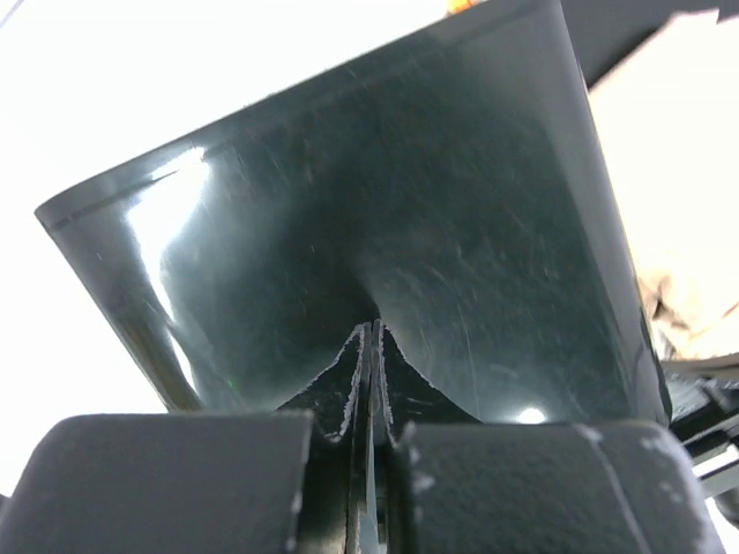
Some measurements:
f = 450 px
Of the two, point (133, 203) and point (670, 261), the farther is point (670, 261).
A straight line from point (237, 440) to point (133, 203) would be 0.122 m long.
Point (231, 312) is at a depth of 0.143 m.
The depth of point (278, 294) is 0.145 m.
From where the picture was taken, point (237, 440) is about 0.033 m away.
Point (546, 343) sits 0.165 m from the camera.
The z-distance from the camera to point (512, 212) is 0.153 m.
